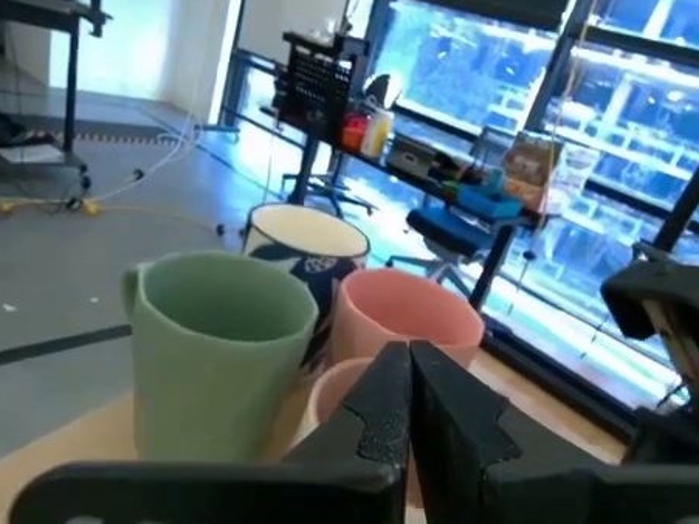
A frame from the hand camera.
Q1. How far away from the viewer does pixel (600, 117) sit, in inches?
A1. 129.1 inches.

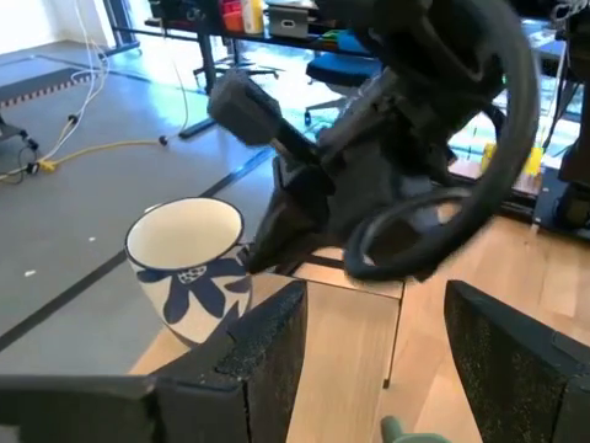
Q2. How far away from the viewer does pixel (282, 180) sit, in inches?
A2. 9.3 inches.

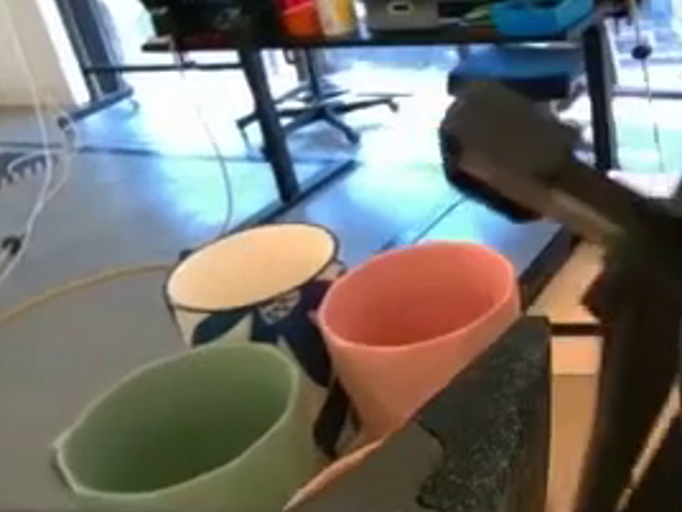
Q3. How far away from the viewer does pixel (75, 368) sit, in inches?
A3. 103.9 inches.

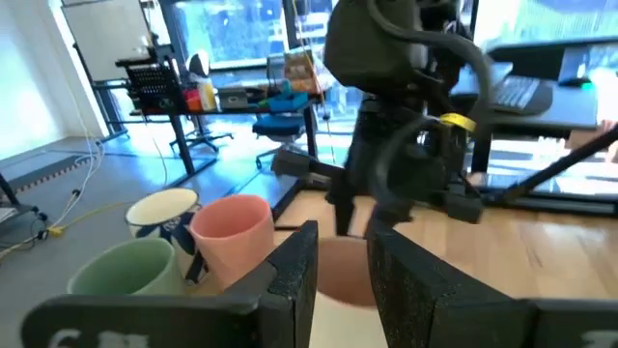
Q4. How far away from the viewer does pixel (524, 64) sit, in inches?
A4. 116.8 inches.

